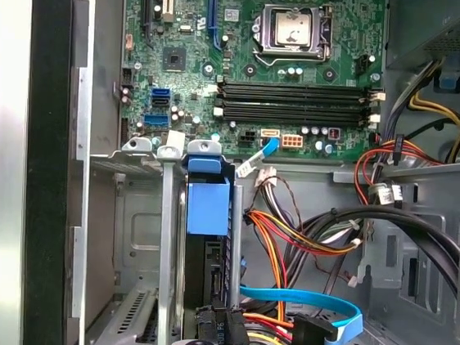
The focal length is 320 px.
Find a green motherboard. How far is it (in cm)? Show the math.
Location: (242, 73)
Opposite edges: (122, 72), (381, 80)
Size in pixels = sqrt((381 - 122)**2 + (80 - 72)**2) = 259 px
Actual size ~ 24.9 cm
Distance = focal length * actual size / size in pixels = 320 * 24.9 / 259 = 30.8 cm
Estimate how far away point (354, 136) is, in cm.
31.1
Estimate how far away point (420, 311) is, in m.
0.247
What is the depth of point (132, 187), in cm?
32.4
